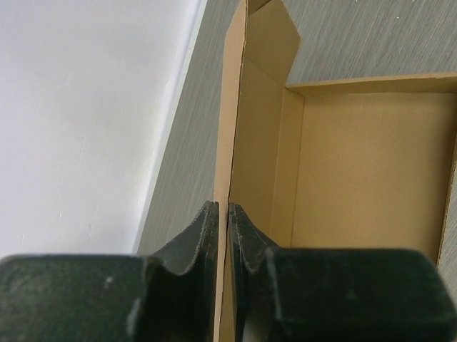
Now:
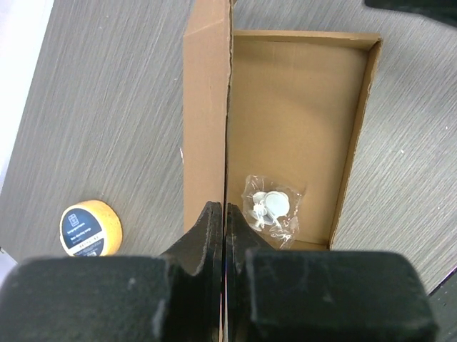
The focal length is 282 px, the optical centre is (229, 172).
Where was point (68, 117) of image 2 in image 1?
[199, 165]
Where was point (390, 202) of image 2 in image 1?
out of view
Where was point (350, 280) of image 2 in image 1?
on the gripper
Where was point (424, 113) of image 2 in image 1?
out of view
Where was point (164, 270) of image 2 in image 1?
on the gripper
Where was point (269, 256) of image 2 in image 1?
on the gripper
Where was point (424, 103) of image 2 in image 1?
out of view
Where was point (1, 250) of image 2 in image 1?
hidden
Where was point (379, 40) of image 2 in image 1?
out of view
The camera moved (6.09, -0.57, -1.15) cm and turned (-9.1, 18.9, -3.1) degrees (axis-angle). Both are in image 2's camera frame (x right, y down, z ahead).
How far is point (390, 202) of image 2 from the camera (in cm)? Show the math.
In image 1: out of view, so can't triangulate
Estimated depth ≈ 34.0 cm
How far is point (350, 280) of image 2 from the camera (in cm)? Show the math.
In image 1: it moves with the camera, so can't triangulate
Estimated depth ≈ 3.2 cm
